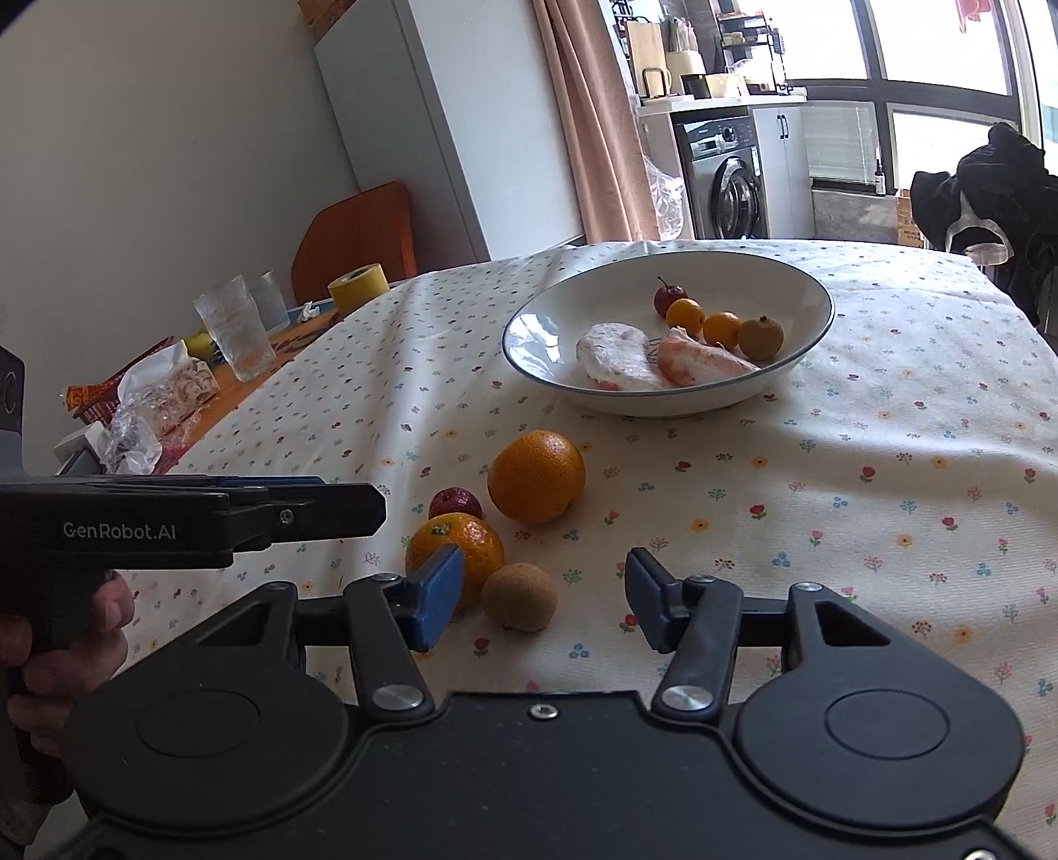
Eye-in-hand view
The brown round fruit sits 17 cm from the camera.
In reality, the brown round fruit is 3 cm wide.
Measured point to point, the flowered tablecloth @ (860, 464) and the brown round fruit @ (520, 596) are 16 cm apart.
